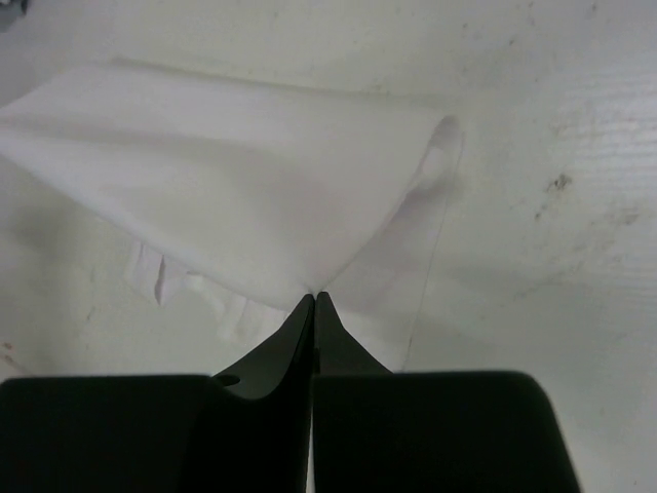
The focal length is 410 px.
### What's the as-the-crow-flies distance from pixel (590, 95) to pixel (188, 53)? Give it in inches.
12 inches

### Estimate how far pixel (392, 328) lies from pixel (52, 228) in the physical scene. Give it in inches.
18 inches

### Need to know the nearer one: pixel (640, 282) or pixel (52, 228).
Pixel (640, 282)

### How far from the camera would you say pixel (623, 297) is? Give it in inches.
7 inches

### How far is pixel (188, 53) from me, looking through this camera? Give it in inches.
13 inches

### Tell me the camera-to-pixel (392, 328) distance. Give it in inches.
10 inches

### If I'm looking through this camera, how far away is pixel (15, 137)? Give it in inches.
12 inches

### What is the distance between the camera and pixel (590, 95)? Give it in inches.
7 inches

